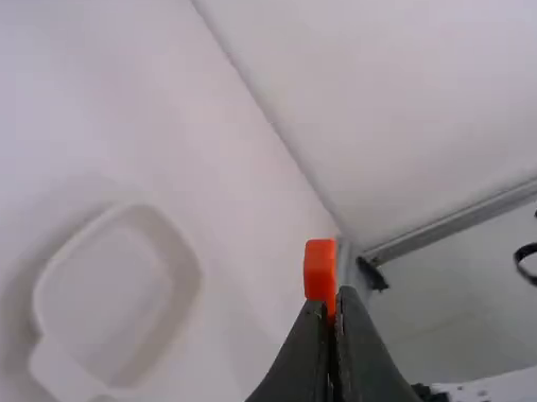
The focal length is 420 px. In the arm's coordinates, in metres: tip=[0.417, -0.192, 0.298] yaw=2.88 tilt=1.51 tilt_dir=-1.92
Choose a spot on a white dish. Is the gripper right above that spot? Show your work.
White dish: pixel (115, 294)
Going straight down, the gripper lands: left of the picture
Error right in the picture ≈ 0.084 m
Error up in the picture ≈ 0.219 m
Picture right, in the arm's axes = (cos(yaw), sin(yaw)) = (cos(2.88), sin(2.88)) = (-0.966, 0.259)
Picture up, in the arm's axes = (-sin(yaw), cos(yaw)) = (-0.259, -0.966)
Move = error right * picture right + error up * picture up = 0.084 * (-0.966, 0.259) + 0.219 * (-0.259, -0.966) = (-0.138, -0.190) m
Goal = tip + move = (0.417, -0.192) + (-0.138, -0.190) = (0.279, -0.382) m
Distance to move = sqrt((-0.138)^2 + (-0.190)^2) = 0.235 m
Lined up (within 0.02 m)? 0.235 >= 0.02, so no
